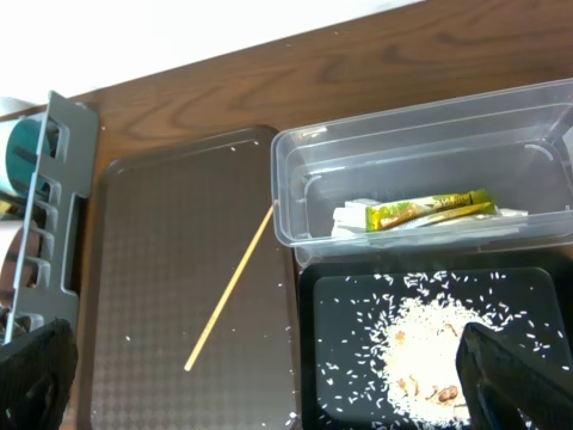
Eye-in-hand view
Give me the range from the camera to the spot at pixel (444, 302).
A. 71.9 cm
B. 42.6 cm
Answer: B
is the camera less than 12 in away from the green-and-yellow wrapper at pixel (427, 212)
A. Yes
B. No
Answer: B
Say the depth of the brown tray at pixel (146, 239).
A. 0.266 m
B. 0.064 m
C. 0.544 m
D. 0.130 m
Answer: C
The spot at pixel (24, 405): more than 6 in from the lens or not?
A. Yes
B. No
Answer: B
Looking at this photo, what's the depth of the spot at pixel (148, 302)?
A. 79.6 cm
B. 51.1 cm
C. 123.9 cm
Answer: B
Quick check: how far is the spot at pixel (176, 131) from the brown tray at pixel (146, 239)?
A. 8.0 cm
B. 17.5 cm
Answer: B
